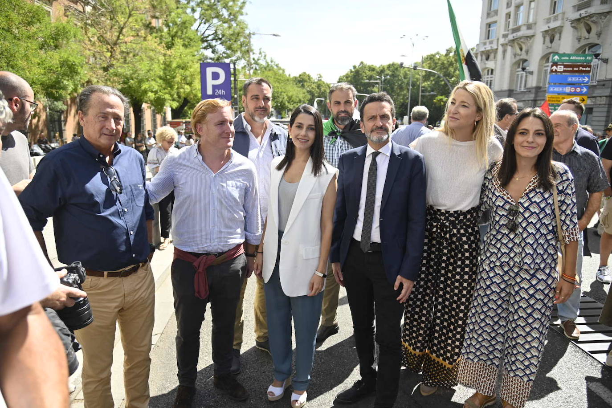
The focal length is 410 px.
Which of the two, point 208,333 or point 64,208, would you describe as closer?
point 64,208

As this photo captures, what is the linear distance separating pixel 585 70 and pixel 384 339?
1379 centimetres

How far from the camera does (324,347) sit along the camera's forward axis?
4000 millimetres

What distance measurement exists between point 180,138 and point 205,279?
22.5 meters

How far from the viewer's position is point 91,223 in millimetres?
2438

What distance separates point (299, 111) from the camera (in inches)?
120

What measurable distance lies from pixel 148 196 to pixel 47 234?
13.6 ft

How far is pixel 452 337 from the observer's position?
124 inches

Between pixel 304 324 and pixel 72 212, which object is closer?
pixel 72 212

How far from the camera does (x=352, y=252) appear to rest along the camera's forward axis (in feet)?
9.90

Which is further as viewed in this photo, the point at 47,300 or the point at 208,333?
the point at 208,333

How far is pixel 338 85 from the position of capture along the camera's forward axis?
14.7 ft

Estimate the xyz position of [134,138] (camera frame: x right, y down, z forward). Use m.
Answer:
(-10.28, -3.93, 24.67)

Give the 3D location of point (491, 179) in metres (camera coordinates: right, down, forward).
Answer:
(1.34, -0.18, 2.98)

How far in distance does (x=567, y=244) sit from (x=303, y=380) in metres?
2.11

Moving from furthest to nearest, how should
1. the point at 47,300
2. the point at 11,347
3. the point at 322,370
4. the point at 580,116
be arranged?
the point at 580,116
the point at 322,370
the point at 47,300
the point at 11,347

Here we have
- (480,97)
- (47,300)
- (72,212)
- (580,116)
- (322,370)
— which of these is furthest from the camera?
(580,116)

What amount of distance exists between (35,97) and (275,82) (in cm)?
3837

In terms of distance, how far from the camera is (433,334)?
3238 mm

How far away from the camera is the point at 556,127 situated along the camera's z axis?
4.10m

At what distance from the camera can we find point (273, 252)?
10.0 feet

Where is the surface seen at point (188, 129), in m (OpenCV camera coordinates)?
(-7.90, -4.97, 27.61)

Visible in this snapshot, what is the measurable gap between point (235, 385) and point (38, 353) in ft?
8.21
